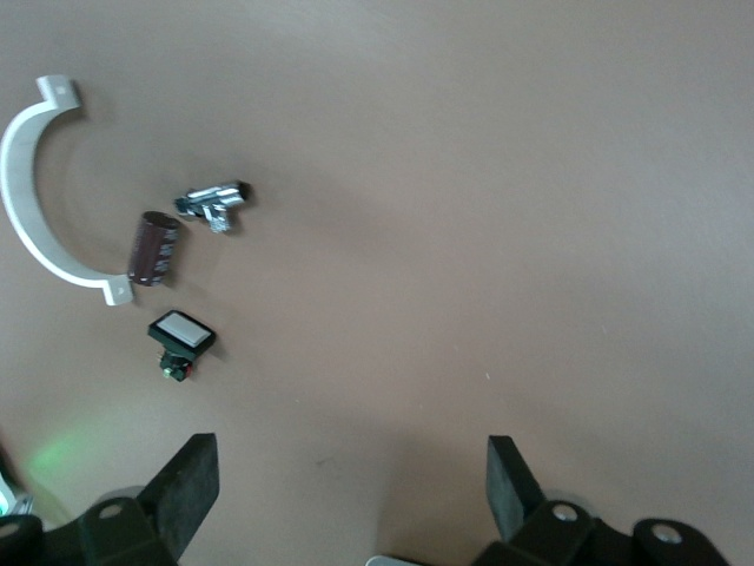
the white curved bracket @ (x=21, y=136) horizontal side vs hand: left
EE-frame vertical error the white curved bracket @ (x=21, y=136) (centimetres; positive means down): -17.4
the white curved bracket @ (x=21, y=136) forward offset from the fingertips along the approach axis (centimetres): 24.8
